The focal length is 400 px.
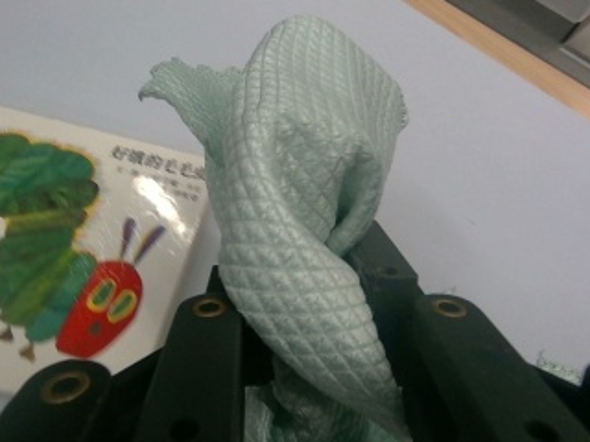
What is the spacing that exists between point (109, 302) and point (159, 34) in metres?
0.197

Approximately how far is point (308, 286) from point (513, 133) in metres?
0.251

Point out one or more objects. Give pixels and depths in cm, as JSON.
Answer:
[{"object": "pale green quilted cloth", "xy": [297, 229], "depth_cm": 7.0}]

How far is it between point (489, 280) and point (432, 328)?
163 millimetres

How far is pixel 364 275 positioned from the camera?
7.8 cm

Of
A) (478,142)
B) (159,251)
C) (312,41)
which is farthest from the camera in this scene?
(478,142)

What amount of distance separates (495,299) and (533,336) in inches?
0.90

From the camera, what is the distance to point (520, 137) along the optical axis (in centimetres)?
26.7

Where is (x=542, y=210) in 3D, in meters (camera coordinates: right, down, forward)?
(0.141, -0.006, 0.238)

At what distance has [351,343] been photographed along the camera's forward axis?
2.68 inches

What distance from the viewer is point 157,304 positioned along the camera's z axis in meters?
0.169

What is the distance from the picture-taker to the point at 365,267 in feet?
0.258

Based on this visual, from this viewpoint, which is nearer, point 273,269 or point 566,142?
point 273,269

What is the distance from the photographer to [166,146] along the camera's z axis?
0.224m

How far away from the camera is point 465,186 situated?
23.9cm

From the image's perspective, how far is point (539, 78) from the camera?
1.086 ft

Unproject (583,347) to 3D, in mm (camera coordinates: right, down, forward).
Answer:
(136, 60, 198)

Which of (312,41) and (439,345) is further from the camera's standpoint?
(312,41)
